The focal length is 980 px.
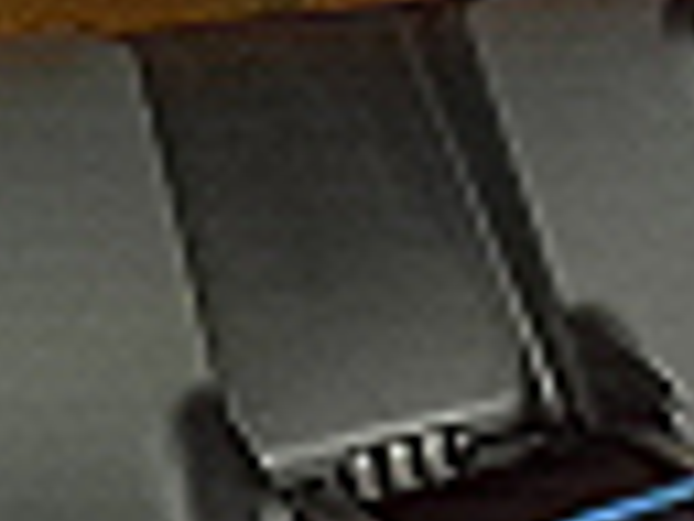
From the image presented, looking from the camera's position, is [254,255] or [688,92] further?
[688,92]

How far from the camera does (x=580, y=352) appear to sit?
0.530m

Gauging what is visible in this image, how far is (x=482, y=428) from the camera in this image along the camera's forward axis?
20.60 inches

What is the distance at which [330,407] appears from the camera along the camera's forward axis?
489 mm

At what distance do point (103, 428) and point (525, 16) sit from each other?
0.328m

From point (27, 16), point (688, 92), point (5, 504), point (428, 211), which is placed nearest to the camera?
point (5, 504)

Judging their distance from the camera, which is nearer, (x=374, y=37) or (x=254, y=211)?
(x=254, y=211)

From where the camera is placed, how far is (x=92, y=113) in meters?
0.451

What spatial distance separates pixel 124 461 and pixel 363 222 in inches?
7.28

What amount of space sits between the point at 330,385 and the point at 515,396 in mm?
101

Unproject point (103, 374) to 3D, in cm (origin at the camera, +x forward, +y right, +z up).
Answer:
(42.5, -10.7, -5.0)

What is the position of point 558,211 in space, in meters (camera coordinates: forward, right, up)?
(0.546, 0.107, 0.027)

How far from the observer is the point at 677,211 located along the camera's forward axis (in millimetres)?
581

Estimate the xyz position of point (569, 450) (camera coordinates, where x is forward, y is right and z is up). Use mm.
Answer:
(457, 92, -81)

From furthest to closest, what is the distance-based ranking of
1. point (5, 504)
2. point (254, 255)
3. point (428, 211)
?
point (428, 211)
point (254, 255)
point (5, 504)

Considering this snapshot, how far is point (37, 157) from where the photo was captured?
17.19 inches

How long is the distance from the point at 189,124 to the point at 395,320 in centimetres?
14.6

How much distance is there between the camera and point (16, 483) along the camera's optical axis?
402mm

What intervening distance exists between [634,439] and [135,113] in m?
0.263

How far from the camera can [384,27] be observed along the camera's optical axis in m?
0.579

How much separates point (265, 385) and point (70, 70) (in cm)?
17.8

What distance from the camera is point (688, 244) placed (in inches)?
22.78
